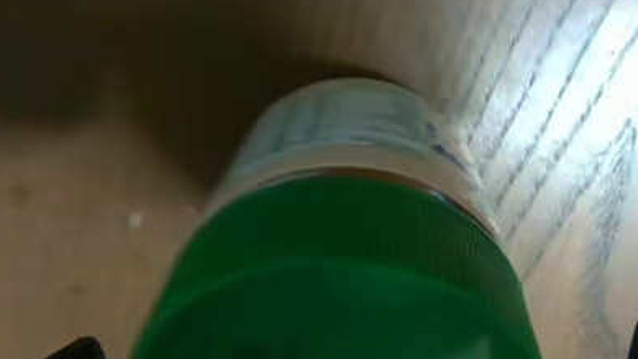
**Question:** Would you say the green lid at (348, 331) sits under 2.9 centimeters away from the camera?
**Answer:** No

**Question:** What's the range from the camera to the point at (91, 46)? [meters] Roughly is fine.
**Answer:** Roughly 0.15 meters from the viewpoint.

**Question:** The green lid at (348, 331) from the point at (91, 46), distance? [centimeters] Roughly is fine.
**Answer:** Roughly 11 centimeters.

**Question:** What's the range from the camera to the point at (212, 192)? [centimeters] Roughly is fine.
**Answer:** Approximately 16 centimeters.

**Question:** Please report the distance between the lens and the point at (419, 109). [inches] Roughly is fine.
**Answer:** Estimated at 5 inches.

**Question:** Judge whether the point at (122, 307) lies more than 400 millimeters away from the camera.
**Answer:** No

